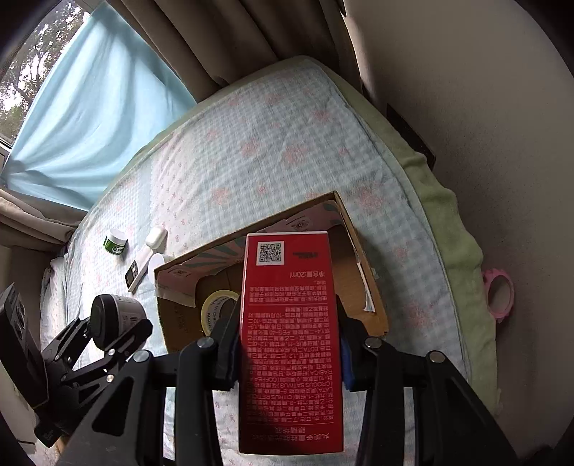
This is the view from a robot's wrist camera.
Question: what's the real distance the point at (181, 149) to the point at (160, 341)
Answer: around 51.0 centimetres

Question: Based on this photo, what's the distance between the point at (387, 166) and the point at (106, 232)?
Answer: around 89.2 centimetres

Question: farther from camera: the point at (387, 166) than the point at (351, 406)? Return a boolean.
Answer: true

Question: What's the z-distance of the point at (181, 149) from the camera?
Answer: around 53.3 centimetres

